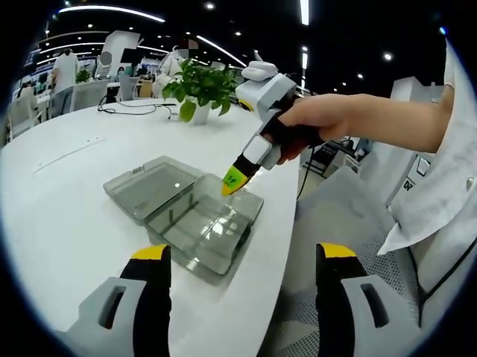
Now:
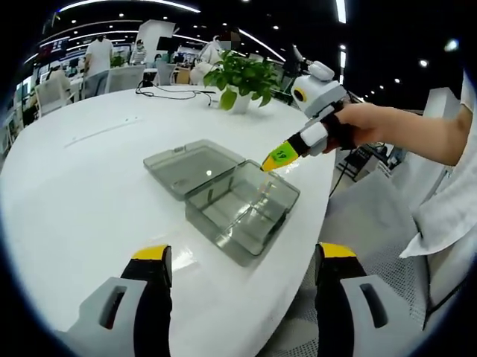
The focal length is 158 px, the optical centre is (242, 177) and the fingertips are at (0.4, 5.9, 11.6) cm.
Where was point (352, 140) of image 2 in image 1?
[319, 137]
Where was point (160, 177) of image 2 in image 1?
[120, 202]
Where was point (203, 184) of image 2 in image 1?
[162, 205]
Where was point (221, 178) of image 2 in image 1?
[180, 196]
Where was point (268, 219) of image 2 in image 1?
[234, 232]
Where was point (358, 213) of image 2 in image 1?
[329, 213]
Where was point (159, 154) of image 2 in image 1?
[119, 177]
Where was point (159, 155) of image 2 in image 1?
[119, 178]
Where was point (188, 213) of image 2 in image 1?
[151, 237]
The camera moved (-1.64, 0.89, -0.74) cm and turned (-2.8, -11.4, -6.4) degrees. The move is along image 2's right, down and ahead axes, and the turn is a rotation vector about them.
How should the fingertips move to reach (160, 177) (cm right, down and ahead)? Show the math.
In image 1: (120, 202)
Lens distortion: too large to triangulate
Depth ≈ 21.6 cm
Right of the camera ≈ -12.3 cm
Down from the camera ≈ 0.0 cm
From the fingertips = (right, down, depth) - fingertips = (-12.3, 0.0, 21.6) - (0.4, 5.9, 11.6) = (-12.7, -5.9, 10.0) cm
Between the fingers? no
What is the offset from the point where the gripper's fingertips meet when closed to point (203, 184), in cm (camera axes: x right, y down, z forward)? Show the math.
In image 1: (162, 205)
Lens distortion: small
Without the rotation = (162, 205) rotated by (2.8, 11.4, 6.4) degrees = (197, 189)
Parallax in x = 197 - 203 = -6 px, too small to triangulate
Depth ≈ 21.9 cm
Right of the camera = (x - centre x) * depth / focal length = (203 - 242) * 21.9 / 158 = -5.4 cm
Down from the camera = (y - centre y) * depth / focal length = (184 - 177) * 21.9 / 158 = 1.0 cm
From the fingertips = (right, down, depth) - fingertips = (-5.4, 1.0, 21.9) - (0.4, 5.9, 11.6) = (-5.8, -4.9, 10.3) cm
Between the fingers? no
